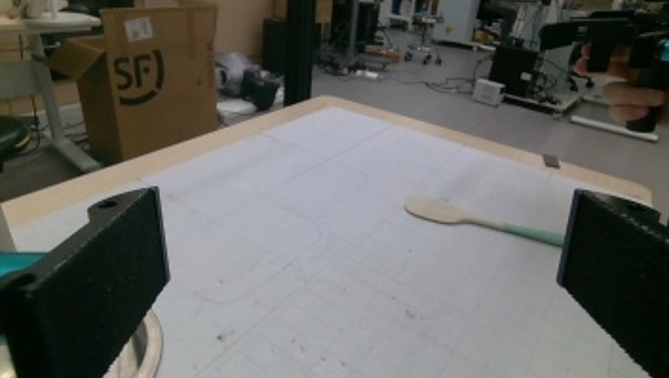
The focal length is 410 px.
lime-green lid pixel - no lime-green lid visible
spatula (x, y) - x=474, y=219
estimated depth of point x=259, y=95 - 2.57 m
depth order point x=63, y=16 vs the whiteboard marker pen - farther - no whiteboard marker pen visible
